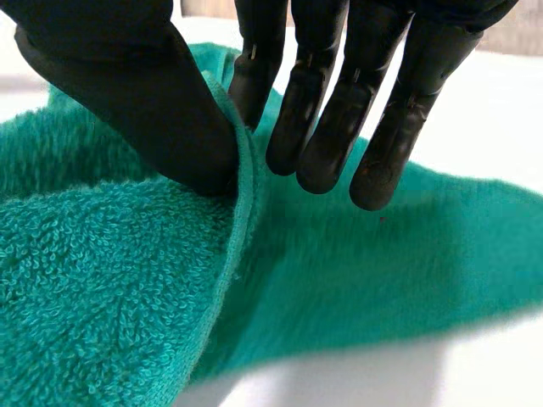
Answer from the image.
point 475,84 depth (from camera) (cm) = 37.9
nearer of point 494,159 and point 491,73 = point 494,159
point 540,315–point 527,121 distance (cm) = 23.1
